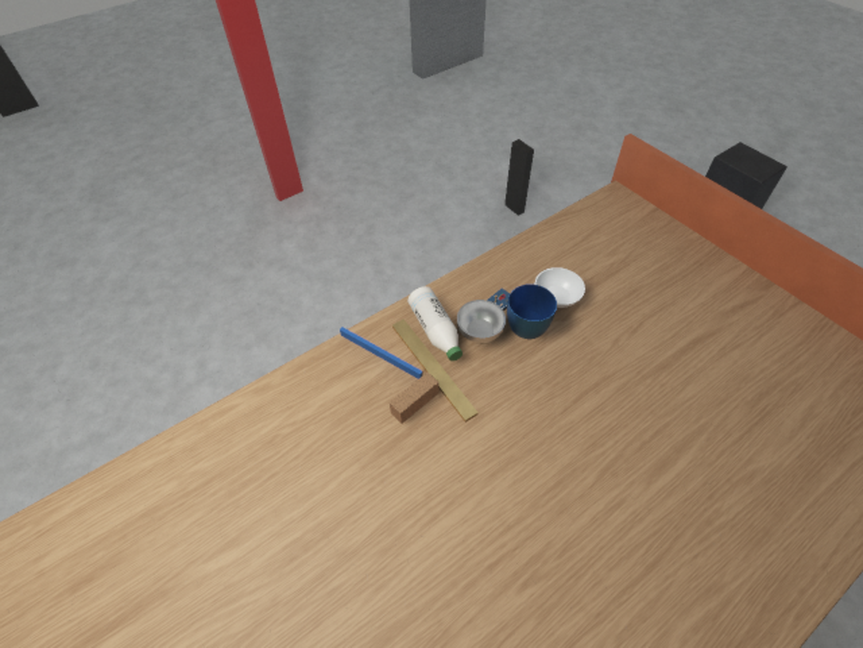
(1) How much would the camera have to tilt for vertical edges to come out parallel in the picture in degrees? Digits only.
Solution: 52
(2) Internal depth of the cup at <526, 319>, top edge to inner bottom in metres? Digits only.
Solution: 0.072
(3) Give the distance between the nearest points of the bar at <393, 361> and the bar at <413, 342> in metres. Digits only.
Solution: 0.012
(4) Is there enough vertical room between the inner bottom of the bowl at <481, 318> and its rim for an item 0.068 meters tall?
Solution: no
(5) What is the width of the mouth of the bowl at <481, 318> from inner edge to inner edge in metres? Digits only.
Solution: 0.091
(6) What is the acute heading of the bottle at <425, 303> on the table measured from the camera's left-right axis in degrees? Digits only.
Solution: 65
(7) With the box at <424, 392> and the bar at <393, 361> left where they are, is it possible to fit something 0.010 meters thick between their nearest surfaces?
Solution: yes
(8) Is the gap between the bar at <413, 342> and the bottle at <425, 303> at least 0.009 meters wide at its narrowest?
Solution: yes
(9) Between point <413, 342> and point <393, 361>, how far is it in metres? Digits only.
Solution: 0.064
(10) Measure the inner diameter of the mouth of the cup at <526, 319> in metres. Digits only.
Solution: 0.095
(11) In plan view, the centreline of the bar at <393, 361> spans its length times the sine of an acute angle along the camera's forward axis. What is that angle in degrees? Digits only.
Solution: 33
